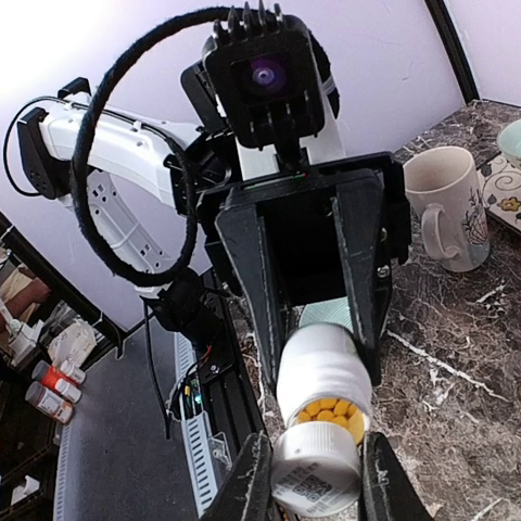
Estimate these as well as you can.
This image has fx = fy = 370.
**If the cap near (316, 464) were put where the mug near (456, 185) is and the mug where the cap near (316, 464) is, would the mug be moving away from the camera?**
No

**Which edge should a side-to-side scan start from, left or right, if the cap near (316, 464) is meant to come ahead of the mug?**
Left

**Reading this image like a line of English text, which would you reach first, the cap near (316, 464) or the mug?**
The cap

